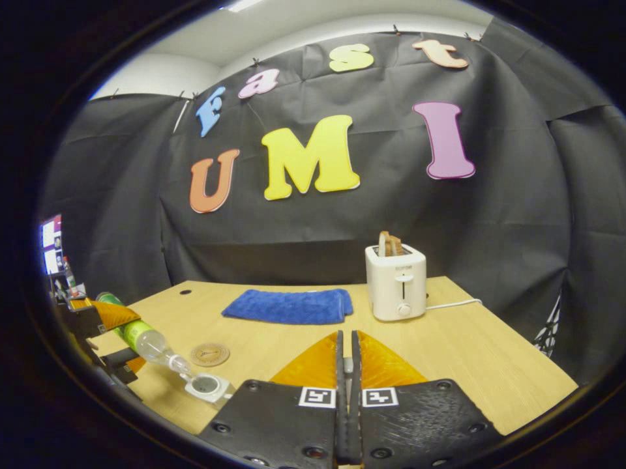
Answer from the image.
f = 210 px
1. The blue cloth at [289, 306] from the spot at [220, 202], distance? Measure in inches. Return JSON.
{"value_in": 22.3}
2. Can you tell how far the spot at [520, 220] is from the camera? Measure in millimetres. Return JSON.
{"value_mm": 392}
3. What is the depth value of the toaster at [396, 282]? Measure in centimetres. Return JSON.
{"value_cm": 37.7}
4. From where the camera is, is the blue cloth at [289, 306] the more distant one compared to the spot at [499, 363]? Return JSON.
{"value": true}
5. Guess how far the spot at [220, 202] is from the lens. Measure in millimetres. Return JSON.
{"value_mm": 825}
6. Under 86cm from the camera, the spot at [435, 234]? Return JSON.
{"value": true}
